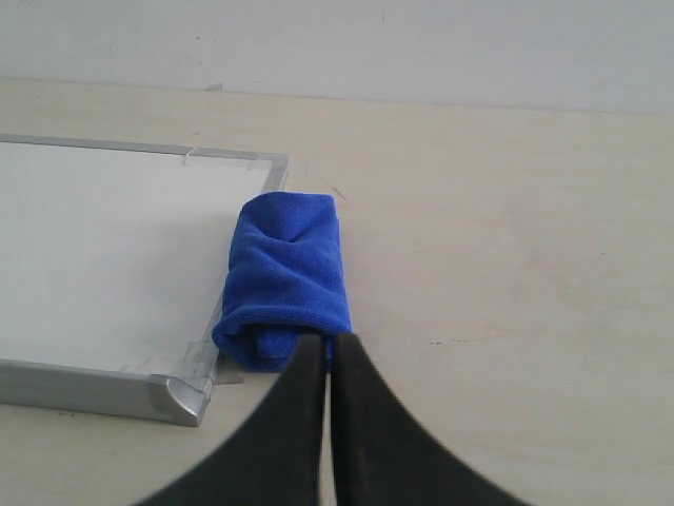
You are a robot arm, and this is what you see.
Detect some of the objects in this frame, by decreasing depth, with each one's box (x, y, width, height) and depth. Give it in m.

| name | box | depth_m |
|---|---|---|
| white metal-framed board | [0, 135, 288, 291] | 0.407 |
| blue cloth | [213, 192, 138, 179] | 0.307 |

